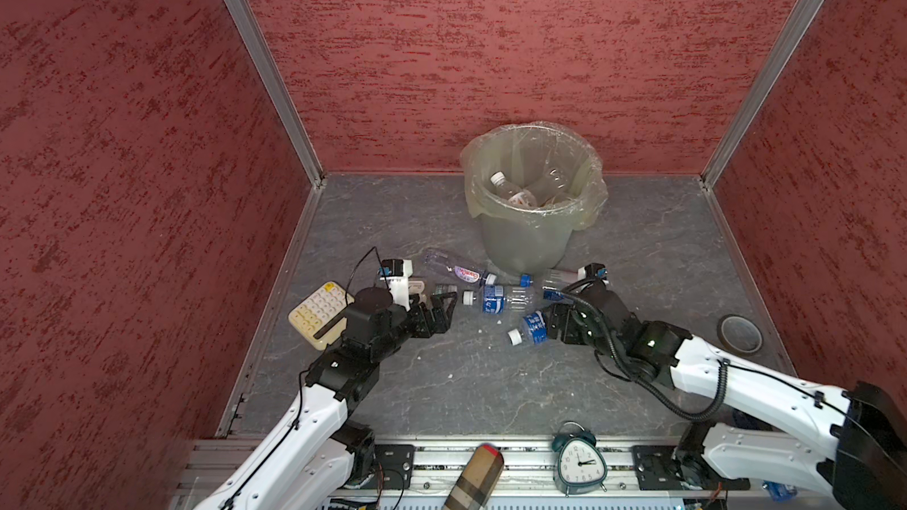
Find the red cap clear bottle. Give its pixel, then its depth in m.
(553, 185), 0.965 m
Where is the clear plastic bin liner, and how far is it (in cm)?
(531, 166), 101.4 cm
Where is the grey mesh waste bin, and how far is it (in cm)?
(530, 187), 103.0 cm
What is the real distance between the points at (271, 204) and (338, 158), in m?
0.26
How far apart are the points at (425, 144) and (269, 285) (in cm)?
55.3
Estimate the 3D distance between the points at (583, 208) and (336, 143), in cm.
76.7
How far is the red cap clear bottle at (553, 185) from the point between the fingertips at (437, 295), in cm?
37.0
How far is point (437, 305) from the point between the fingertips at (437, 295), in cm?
9.6
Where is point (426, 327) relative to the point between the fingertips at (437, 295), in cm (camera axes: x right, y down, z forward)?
-0.3, 3.5, -10.4
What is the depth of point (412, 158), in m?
1.24
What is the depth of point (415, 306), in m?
0.71
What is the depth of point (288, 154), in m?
1.13
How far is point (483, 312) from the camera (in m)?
0.94
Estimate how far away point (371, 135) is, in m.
1.16
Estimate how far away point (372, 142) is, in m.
1.19
